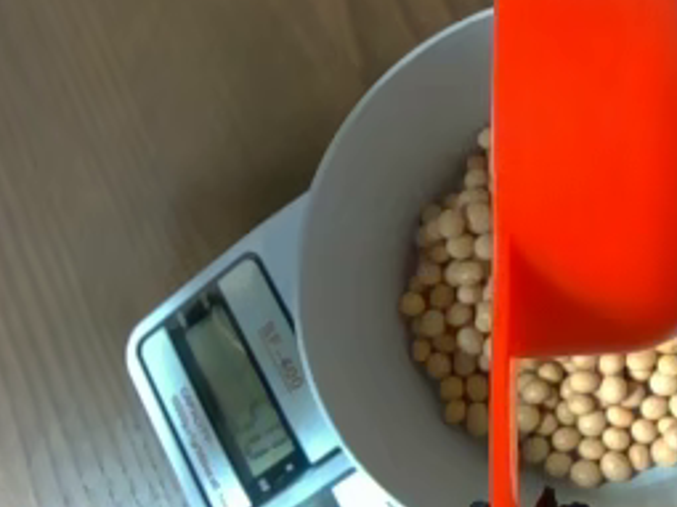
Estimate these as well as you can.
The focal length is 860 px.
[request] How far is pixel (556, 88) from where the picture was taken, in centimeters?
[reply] 9.1
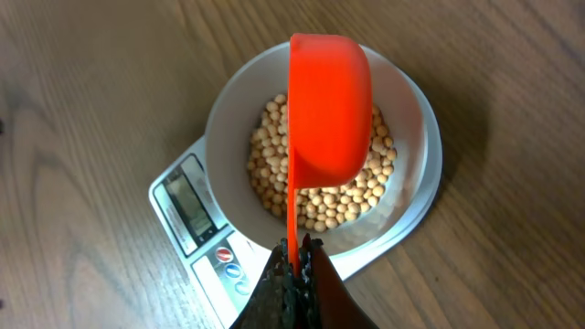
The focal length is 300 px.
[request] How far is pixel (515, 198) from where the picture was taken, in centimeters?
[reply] 19.7
